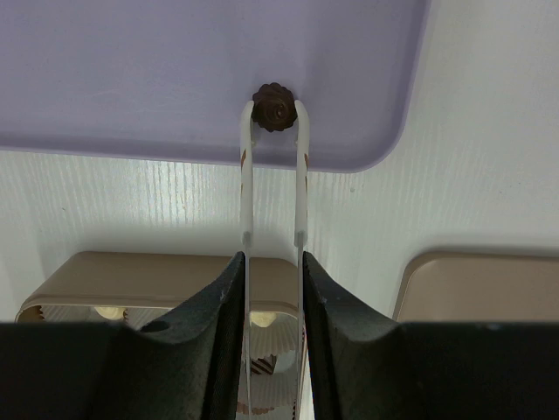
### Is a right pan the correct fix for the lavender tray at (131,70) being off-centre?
no

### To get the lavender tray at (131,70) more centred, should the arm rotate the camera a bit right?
no

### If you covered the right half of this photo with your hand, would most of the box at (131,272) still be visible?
yes

